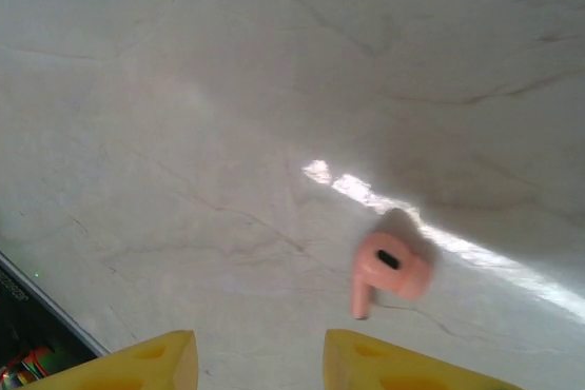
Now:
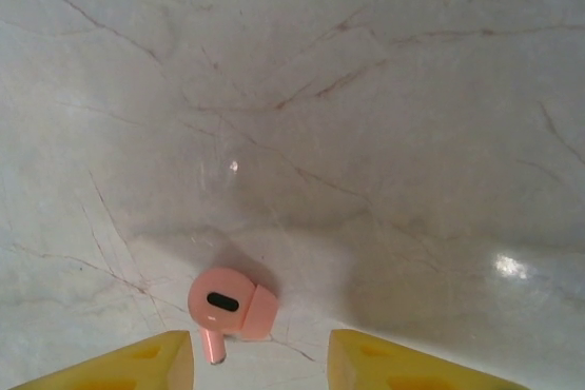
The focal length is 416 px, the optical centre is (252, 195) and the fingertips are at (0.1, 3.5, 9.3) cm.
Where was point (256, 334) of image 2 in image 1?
[411, 296]
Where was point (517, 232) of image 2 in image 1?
out of view
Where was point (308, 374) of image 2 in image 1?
[444, 346]
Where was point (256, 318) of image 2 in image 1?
[414, 282]
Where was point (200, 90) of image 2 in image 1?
[402, 82]
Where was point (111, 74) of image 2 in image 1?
[324, 63]
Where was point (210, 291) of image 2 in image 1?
[375, 250]
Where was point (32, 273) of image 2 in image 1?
[203, 223]
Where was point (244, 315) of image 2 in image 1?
[404, 276]
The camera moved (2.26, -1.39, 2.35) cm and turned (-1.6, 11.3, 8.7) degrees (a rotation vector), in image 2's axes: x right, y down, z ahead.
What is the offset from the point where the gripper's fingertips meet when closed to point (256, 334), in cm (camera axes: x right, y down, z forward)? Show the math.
In image 1: (411, 296)
Lens distortion: small
Corrected for the turn = (411, 296) rotated by (1.6, -11.3, -8.7) degrees = (334, 261)
Parallax in x = 334 - 256 = 78 px
Pixels from centre = 334 - 252 = 82 px
Depth = (focal length * move right - pixels from centre * move ahead) / parallax = (416 * 2.26 - 82 * 2.35) / 78 = (940.16 - 192.7) / 78 = 747.46 / 78 = 9.6 cm
Right of the camera = (x - centre x) * depth / focal length = (256 - 252) * 9.6 / 416 = 0.1 cm
Down from the camera = (y - centre y) * depth / focal length = (334 - 195) * 9.6 / 416 = 3.2 cm
From the fingertips = (right, down, depth) - fingertips = (0.1, 3.2, 9.6) - (0.1, 3.5, 9.3) = (0.0, -0.3, 0.3) cm
Is that point where the fingertips would close? yes
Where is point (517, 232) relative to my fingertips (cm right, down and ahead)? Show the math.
In image 1: out of view, so can't triangulate
Estimated depth: about 7.7 cm
Right of the camera = (x - centre x) * depth / focal length = (517 - 252) * 7.7 / 416 = 4.9 cm
Down from the camera = (y - centre y) * depth / focal length = (232 - 195) * 7.7 / 416 = 0.7 cm
From the fingertips = (right, down, depth) - fingertips = (4.9, 0.7, 7.7) - (0.1, 3.5, 9.3) = (4.8, -2.8, -1.6) cm
Is that point where the fingertips would close? no
